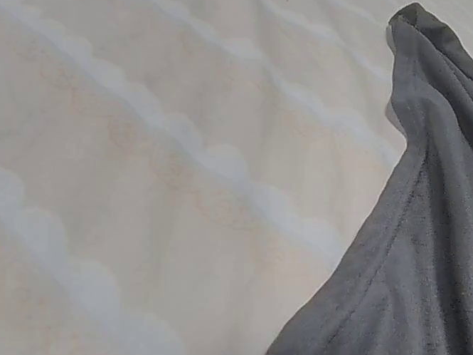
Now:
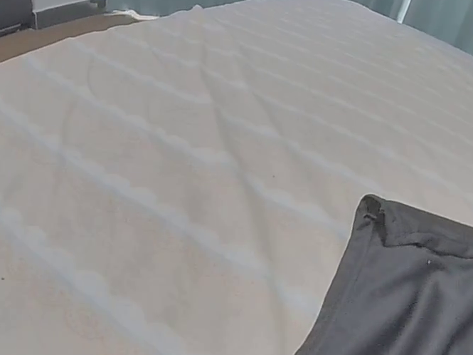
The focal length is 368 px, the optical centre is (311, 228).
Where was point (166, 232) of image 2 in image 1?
[166, 20]
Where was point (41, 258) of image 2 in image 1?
[32, 29]
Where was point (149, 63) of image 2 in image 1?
out of view
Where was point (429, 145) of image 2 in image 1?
[457, 21]
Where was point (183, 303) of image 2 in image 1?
[170, 73]
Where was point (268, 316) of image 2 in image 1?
[259, 99]
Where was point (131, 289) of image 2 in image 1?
[117, 57]
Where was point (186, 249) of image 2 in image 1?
[183, 35]
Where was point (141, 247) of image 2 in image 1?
[137, 27]
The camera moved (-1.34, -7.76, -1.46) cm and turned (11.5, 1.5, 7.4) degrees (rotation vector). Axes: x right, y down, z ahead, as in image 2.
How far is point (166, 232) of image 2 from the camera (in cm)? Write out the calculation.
Same point in image 1: (166, 20)
Lens distortion: too large to triangulate
Estimated depth ≈ 23.9 cm
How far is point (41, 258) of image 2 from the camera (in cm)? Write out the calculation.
Same point in image 1: (32, 29)
Lens distortion: too large to triangulate
Estimated depth ≈ 19.5 cm
